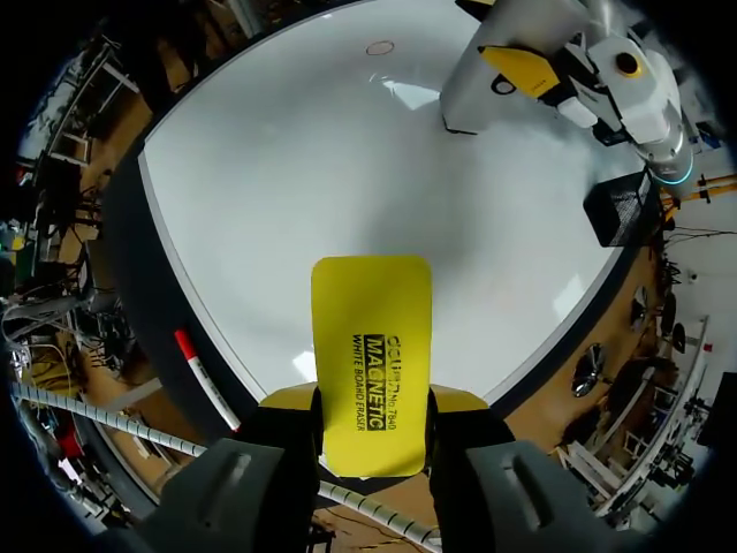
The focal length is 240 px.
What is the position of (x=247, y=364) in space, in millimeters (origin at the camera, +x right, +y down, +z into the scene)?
(-134, 87, 220)

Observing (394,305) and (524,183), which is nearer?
(394,305)

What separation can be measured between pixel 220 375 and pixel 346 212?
22.8 cm

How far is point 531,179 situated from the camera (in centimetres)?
21.5

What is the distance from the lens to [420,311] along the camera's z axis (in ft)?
0.304

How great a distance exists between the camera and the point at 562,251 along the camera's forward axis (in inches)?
8.64

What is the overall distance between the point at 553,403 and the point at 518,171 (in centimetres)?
30.7

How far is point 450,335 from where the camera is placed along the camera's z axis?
222 mm

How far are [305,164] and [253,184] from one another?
0.058m

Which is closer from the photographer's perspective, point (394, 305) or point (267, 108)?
point (394, 305)

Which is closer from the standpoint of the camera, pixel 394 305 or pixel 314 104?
pixel 394 305

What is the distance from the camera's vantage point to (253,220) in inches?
8.43

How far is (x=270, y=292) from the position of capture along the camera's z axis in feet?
0.713

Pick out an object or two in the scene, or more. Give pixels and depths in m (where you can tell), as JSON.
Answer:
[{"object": "probe", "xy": [489, 63]}, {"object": "eraser", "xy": [371, 346], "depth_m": 0.089}, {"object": "pen", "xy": [204, 378], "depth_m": 0.216}]

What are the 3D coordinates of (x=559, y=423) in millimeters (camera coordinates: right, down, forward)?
(282, 216, 241)

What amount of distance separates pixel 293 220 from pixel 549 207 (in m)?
0.280

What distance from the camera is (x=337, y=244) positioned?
0.710 feet

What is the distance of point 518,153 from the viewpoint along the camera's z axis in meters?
0.213
